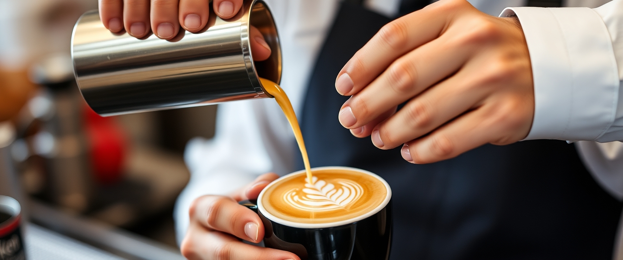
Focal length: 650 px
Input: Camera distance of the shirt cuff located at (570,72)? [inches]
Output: 16.1 inches
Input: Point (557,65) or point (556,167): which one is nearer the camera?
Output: Point (557,65)
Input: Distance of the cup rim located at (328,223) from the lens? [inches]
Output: 17.7 inches
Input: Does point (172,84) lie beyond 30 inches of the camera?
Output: No
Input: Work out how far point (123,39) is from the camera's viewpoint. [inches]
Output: 19.2 inches
